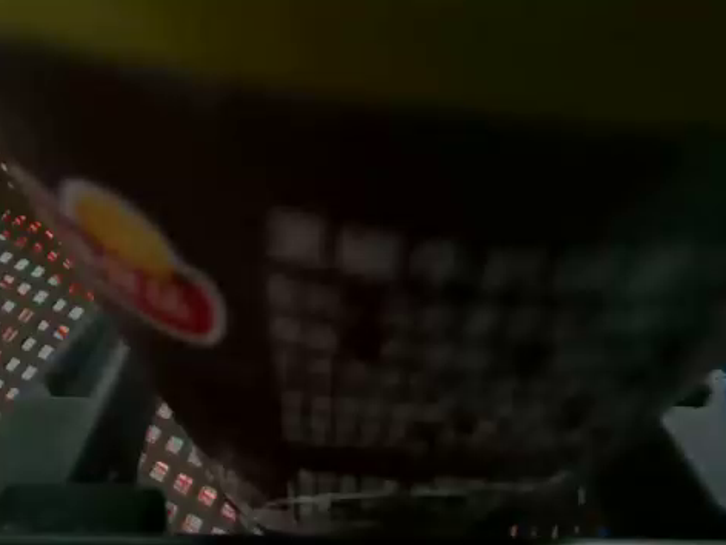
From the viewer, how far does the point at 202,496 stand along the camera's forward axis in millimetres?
189

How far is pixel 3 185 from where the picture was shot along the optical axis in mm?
250

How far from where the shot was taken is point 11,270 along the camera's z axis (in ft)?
0.774

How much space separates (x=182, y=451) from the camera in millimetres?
197

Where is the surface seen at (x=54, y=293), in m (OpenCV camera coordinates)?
(-0.151, 0.010, 0.231)

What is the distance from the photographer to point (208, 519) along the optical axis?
0.184 meters

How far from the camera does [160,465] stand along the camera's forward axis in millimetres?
194

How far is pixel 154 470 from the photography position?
0.193m

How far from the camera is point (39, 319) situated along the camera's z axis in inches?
8.78

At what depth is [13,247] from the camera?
24.4 cm
